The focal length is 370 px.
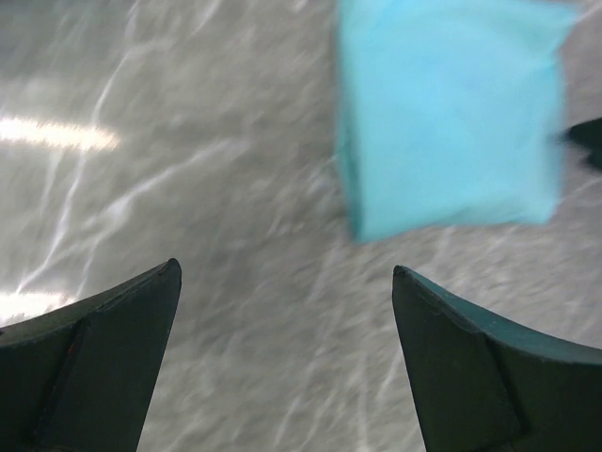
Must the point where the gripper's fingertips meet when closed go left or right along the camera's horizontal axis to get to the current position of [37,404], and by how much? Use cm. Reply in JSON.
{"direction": "left", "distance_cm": 4.4}

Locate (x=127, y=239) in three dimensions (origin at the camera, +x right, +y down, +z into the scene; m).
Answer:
(-0.107, 0.007, 0.228)

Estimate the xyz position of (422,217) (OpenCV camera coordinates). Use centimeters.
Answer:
(9.4, -0.9, 28.0)

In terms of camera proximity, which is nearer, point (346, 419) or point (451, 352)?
point (451, 352)

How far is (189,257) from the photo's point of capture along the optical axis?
0.803 feet

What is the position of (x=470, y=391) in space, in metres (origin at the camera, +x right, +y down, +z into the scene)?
(0.038, 0.036, 0.081)

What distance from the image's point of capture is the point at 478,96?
0.307 m

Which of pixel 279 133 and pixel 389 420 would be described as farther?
pixel 389 420

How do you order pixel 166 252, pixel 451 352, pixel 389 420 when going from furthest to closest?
1. pixel 389 420
2. pixel 166 252
3. pixel 451 352

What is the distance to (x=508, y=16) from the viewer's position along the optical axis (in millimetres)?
314

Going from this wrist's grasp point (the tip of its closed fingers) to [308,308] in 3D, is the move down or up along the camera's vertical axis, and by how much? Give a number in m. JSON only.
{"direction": "down", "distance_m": 0.044}

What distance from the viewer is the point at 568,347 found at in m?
0.072

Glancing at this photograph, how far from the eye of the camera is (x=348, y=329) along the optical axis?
0.994 ft

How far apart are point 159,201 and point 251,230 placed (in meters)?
0.064

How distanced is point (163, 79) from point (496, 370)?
231mm

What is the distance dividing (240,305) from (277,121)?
133mm

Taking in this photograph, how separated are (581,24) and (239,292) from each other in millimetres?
442

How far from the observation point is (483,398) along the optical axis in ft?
0.248

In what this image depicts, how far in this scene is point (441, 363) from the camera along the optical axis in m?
0.098

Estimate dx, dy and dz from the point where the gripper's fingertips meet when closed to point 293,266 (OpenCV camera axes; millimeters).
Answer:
(2, 10, 127)

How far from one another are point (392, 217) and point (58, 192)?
0.216m

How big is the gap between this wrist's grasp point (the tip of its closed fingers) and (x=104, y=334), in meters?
0.072

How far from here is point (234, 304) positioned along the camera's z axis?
261mm

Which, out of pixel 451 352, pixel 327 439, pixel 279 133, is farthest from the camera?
pixel 327 439

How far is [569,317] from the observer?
0.432m

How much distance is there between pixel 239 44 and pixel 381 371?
283 millimetres

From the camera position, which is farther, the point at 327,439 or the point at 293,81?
the point at 327,439
